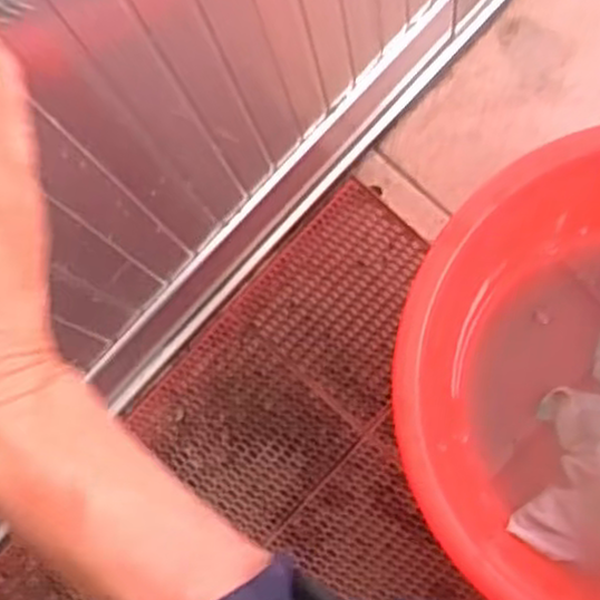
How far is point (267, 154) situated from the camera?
1.987 feet

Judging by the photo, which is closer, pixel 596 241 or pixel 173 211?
pixel 173 211

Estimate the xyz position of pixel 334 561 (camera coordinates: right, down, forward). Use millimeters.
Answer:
(26, 209, 644)

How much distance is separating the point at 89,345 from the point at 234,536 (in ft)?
1.19

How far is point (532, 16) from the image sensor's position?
71.6 cm

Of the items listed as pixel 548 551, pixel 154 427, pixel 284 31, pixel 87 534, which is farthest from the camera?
pixel 154 427

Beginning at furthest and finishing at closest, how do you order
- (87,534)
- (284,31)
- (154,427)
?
1. (154,427)
2. (284,31)
3. (87,534)

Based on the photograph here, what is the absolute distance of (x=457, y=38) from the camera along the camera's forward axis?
2.336 ft

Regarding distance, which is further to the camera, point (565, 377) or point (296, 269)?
point (296, 269)

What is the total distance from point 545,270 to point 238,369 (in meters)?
0.26

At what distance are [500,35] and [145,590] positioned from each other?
596 mm

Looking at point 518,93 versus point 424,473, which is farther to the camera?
point 518,93

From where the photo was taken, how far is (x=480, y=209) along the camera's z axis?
0.57m

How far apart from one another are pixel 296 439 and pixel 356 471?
0.179 ft

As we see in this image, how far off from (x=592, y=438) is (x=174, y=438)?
33.4 centimetres

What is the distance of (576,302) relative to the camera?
642 mm

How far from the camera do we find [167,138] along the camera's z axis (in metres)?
0.49

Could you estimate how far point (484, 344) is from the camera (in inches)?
24.61

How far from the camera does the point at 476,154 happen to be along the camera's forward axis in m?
0.70

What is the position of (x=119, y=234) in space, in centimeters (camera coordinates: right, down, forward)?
(-10.3, -3.5, 52.1)

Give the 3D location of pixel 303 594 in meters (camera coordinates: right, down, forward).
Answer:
(0.001, 0.101, 0.276)

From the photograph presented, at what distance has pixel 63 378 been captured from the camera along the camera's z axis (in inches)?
11.08

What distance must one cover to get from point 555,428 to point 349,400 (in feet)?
0.55
